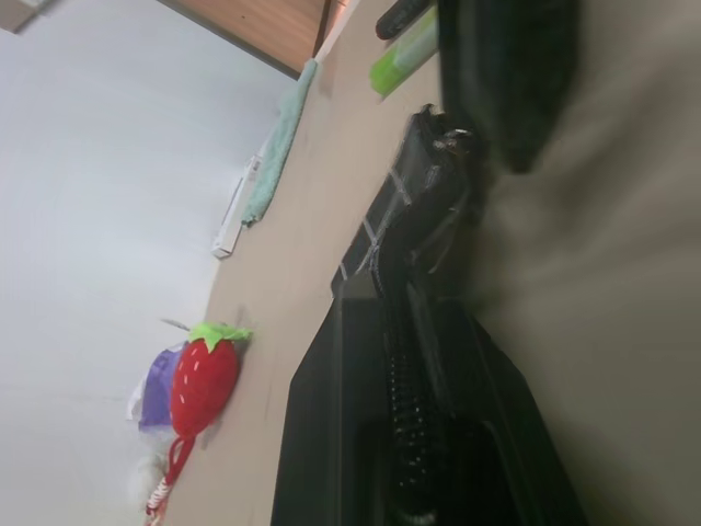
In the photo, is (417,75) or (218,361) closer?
(417,75)

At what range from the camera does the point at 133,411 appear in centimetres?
53.7

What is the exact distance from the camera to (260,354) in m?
0.40

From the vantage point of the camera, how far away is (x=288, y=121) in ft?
2.22

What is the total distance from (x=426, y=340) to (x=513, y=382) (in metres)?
0.01

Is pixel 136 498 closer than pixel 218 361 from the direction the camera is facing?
No

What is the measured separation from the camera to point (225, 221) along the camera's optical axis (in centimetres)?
80.7

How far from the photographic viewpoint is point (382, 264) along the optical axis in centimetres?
8.3

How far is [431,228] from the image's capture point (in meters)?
0.10

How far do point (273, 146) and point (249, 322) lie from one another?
32.9 cm

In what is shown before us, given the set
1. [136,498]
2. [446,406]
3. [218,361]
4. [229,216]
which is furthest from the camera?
[229,216]

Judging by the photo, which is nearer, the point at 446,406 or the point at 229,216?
the point at 446,406

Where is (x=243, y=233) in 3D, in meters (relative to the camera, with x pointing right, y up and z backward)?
(-0.176, 0.055, -0.724)

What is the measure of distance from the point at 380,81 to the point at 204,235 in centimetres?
59.5

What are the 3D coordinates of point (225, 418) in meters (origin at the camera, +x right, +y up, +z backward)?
(-0.122, -0.150, -0.425)

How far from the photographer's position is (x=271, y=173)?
0.64 meters

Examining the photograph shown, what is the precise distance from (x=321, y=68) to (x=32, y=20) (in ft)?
2.21

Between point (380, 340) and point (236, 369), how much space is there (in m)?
0.40

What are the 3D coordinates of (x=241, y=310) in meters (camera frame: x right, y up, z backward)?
(-0.131, -0.054, -0.529)

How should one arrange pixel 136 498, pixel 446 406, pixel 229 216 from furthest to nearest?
1. pixel 229 216
2. pixel 136 498
3. pixel 446 406

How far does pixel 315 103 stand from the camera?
0.60 metres

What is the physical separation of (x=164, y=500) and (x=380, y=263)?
22.20 inches

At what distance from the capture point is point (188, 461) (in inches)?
19.41
